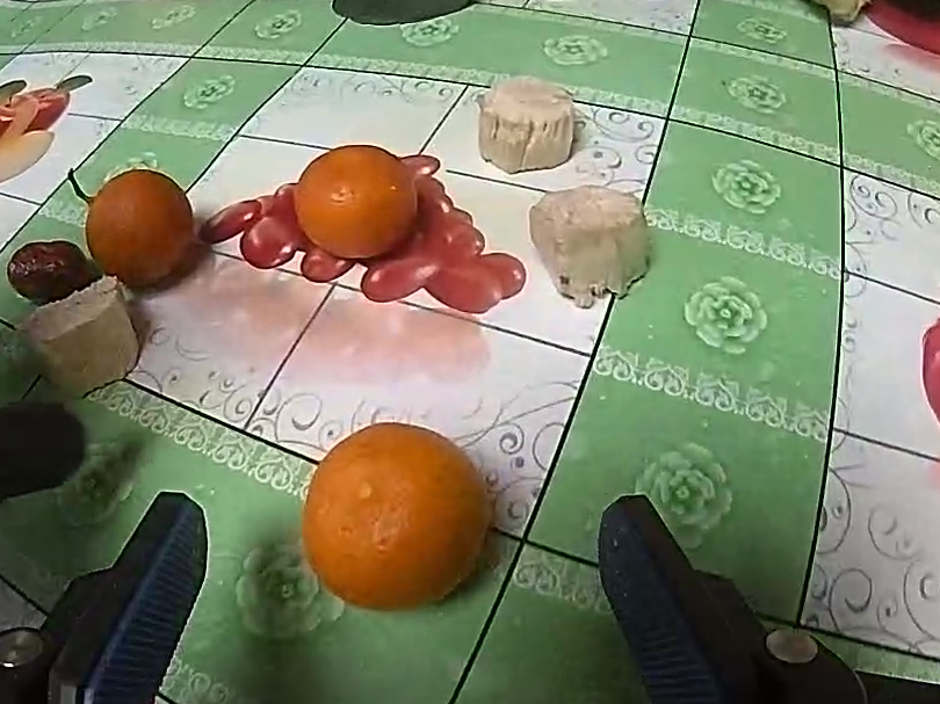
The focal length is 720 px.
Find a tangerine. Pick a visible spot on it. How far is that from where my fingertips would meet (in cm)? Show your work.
Where the fingertips would meet: pixel (404, 516), depth ≈ 12.9 cm
Tangerine: pixel (395, 507), depth ≈ 11.3 cm
Forward = object depth - fingertip depth = 11.3 - 12.9 = -1.6 cm
Right of the fingertips ≈ -0.2 cm
Down from the fingertips ≈ -0.6 cm
Total distance = sqrt(forward^2 + right^2 + down^2) = sqrt((-1.6)^2 + (-0.2)^2 + (-0.6)^2) = 1.7 cm
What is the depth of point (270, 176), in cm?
22.0
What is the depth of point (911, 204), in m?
0.175
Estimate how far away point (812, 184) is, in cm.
18.5
